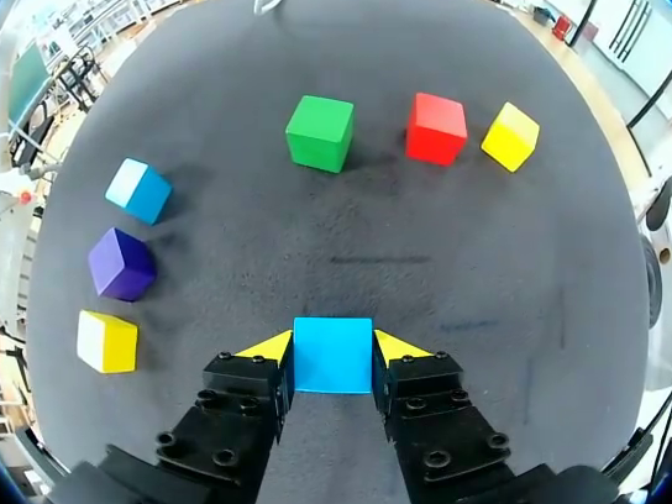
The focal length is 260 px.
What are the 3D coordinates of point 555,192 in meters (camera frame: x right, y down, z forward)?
(0.167, -0.043, 0.143)

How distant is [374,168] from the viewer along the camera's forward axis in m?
0.148

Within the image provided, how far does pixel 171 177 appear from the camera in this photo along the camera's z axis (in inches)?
5.96

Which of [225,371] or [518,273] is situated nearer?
[225,371]

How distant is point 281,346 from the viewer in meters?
0.089

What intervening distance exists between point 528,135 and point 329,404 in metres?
0.197

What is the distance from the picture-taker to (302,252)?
0.135m

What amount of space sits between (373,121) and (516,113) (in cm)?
10.3

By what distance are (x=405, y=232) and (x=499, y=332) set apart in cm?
7.9

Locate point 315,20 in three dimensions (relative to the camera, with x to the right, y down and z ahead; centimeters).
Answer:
(-2.5, -25.8, 20.6)

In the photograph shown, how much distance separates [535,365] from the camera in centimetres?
11.3

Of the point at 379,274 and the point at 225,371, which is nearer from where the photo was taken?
the point at 225,371

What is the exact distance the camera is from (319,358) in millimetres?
95

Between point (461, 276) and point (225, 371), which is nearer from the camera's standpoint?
point (225, 371)

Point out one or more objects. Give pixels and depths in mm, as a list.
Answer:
- light blue cube [332,371]: 93 mm

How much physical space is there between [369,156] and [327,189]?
35 mm

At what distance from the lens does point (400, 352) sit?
0.081m

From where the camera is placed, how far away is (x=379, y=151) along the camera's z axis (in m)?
0.152
